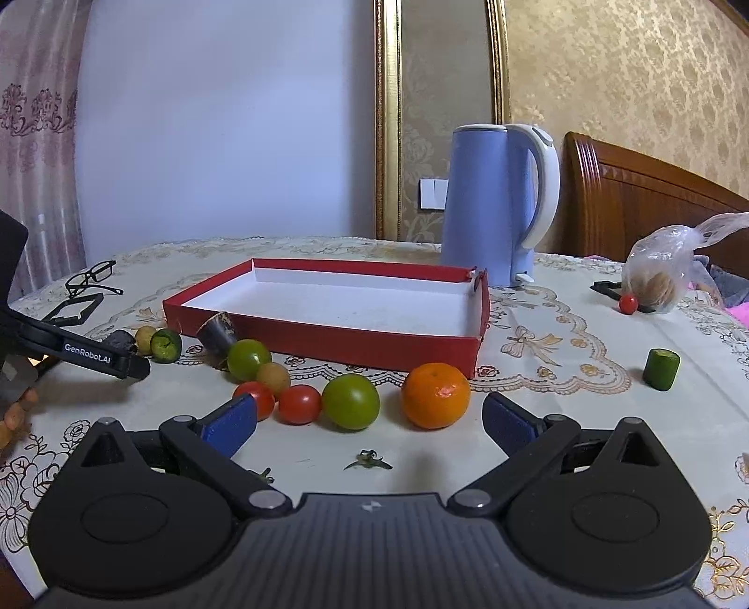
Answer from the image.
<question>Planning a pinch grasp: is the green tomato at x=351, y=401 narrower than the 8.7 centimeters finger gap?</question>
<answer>yep</answer>
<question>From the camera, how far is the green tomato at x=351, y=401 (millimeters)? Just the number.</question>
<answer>198</answer>
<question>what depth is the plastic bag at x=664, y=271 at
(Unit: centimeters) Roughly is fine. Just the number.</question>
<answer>34</answer>
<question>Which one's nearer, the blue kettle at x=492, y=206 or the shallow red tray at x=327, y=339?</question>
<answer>shallow red tray</answer>
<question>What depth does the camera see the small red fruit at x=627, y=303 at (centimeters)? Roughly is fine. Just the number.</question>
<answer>37</answer>
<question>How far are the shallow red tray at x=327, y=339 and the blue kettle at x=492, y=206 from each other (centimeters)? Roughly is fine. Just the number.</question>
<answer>31</answer>
